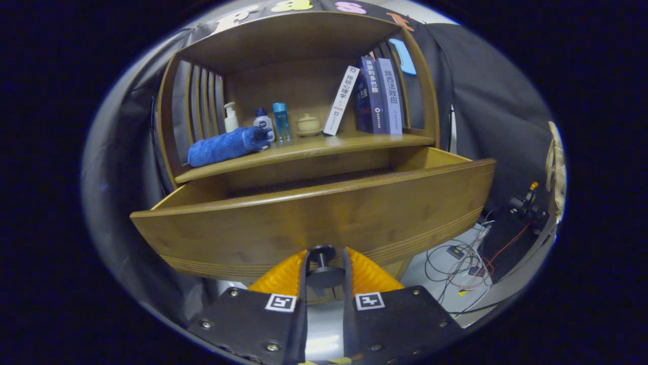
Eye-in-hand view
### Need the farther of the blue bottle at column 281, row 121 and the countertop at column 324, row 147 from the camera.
the blue bottle

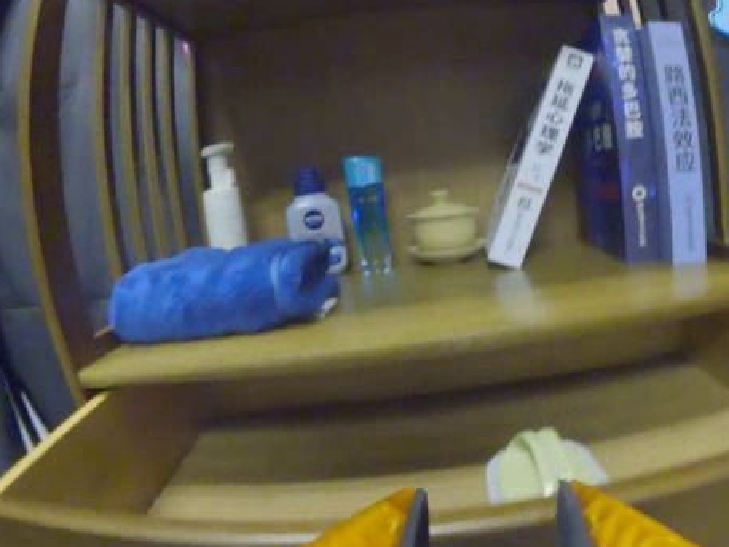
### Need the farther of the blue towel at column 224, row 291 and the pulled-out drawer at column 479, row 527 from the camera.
the blue towel

